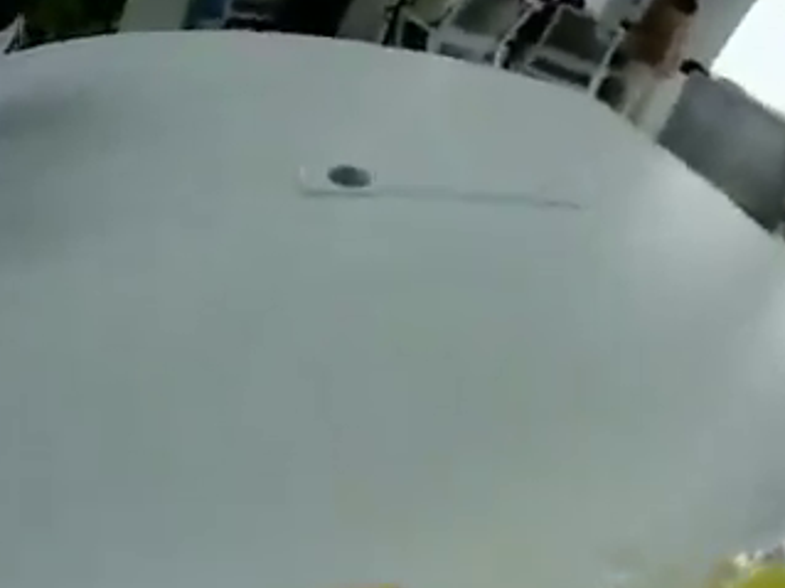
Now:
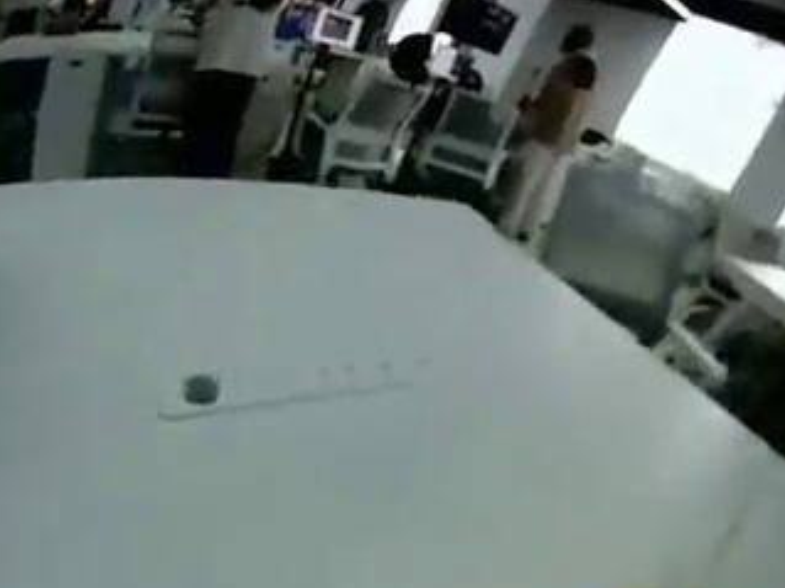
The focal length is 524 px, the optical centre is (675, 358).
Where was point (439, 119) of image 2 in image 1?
[542, 32]
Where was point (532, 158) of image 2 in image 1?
[634, 78]
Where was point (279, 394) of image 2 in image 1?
[432, 192]
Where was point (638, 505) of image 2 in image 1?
[782, 351]
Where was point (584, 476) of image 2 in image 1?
[732, 315]
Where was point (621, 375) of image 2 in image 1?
[752, 249]
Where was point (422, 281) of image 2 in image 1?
[562, 138]
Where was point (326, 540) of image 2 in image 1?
[484, 312]
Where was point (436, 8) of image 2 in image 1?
out of view
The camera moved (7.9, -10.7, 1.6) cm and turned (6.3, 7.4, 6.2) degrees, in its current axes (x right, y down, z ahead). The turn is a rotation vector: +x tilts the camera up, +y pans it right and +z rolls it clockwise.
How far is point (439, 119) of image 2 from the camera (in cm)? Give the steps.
In image 1: (542, 32)
Lens distortion: too large to triangulate
Depth: about 250.2 cm
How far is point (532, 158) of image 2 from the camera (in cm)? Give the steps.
In image 1: (634, 78)
Lens distortion: too large to triangulate
Depth: about 314.8 cm
